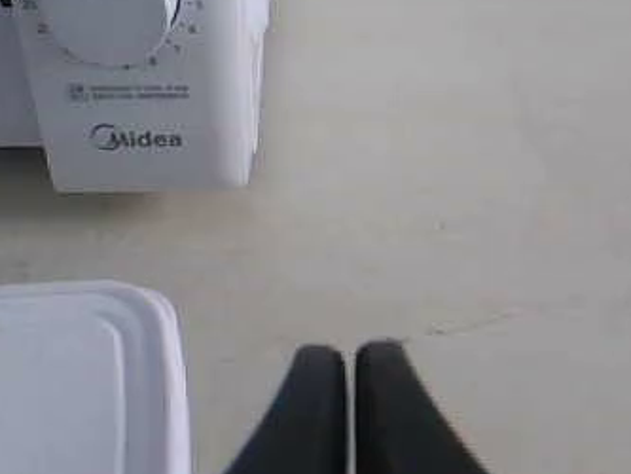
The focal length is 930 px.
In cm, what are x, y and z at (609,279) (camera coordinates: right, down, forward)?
(11.9, 1.7, 37.7)

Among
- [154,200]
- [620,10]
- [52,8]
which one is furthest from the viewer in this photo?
[620,10]

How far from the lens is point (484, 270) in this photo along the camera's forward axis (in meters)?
0.383

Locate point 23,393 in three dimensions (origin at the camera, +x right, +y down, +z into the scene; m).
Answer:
(-0.101, 0.054, 0.338)

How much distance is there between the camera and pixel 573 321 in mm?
360

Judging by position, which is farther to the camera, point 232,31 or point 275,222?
point 275,222

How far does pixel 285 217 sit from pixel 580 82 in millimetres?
192

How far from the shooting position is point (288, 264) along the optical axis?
1.267 ft

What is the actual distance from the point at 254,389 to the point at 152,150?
0.105 m

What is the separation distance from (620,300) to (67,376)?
0.211 meters

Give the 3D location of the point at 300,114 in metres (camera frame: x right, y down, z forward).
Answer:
(-0.008, -0.062, 0.471)

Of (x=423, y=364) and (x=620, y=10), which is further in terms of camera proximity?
(x=620, y=10)

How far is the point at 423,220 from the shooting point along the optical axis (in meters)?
0.407

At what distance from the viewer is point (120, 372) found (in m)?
0.344

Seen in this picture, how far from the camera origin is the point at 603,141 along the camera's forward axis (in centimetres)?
45.1

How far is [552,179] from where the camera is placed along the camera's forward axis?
1.405 feet

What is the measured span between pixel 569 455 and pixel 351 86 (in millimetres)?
242

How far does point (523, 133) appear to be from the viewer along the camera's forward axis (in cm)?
45.6

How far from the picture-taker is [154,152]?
0.374m

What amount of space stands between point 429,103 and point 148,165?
0.542 feet

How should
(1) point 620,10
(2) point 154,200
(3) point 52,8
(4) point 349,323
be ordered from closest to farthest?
(3) point 52,8 → (4) point 349,323 → (2) point 154,200 → (1) point 620,10

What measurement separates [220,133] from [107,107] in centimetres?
4.4

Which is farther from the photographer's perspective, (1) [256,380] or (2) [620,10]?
(2) [620,10]
